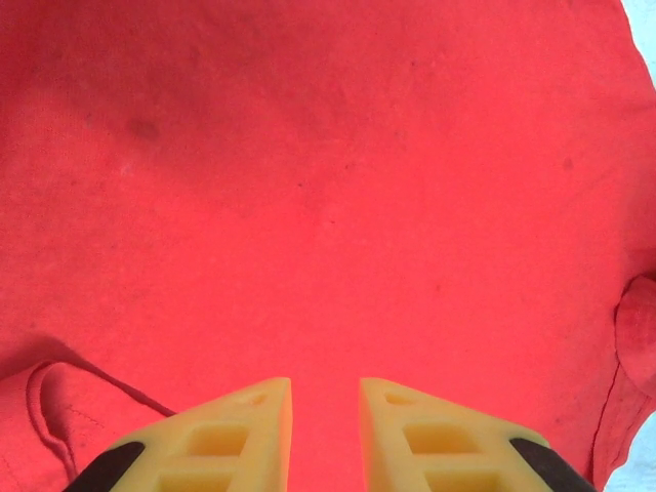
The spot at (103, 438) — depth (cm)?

16.4

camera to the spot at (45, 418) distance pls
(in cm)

14.9

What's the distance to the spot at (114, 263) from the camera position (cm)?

15.1

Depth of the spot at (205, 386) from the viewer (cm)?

17.9

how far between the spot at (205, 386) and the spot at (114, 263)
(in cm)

6.8

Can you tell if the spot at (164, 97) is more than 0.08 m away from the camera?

yes

